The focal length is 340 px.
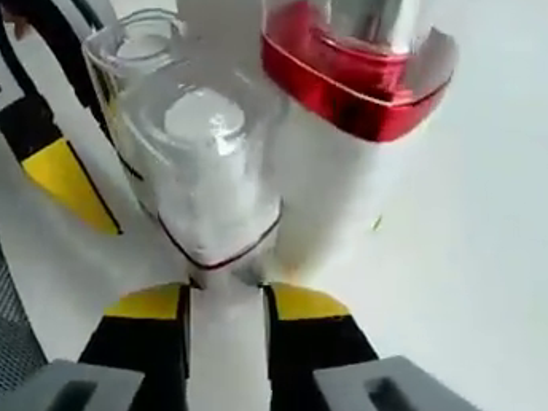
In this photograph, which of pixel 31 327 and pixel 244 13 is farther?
pixel 31 327

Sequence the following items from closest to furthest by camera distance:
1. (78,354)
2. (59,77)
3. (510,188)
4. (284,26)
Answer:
(284,26)
(78,354)
(510,188)
(59,77)

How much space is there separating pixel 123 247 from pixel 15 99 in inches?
3.75

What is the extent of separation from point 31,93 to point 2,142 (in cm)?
14.9

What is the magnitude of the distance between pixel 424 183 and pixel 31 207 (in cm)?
24.7

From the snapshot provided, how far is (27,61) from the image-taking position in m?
0.25

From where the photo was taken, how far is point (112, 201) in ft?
0.58

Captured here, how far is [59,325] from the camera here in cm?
13.8

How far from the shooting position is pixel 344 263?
0.17m

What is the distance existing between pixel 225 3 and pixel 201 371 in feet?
0.48

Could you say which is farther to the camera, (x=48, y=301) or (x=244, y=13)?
(x=48, y=301)

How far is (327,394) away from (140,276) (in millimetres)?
120

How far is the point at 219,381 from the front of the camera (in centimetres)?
13.6

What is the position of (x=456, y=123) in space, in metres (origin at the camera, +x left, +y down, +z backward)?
(-0.145, -0.056, -0.231)

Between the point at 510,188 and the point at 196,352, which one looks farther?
the point at 510,188

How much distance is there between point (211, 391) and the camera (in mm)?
133

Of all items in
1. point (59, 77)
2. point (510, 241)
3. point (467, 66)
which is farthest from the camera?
point (467, 66)

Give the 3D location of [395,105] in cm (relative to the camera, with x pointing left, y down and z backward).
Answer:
(-2.2, -1.7, -5.5)

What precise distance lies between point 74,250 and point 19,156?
0.253ft

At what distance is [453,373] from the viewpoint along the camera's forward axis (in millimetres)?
139

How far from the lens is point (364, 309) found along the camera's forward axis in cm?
15.8

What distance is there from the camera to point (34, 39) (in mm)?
274

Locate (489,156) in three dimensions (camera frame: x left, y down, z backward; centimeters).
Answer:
(-16.5, -2.7, -21.5)
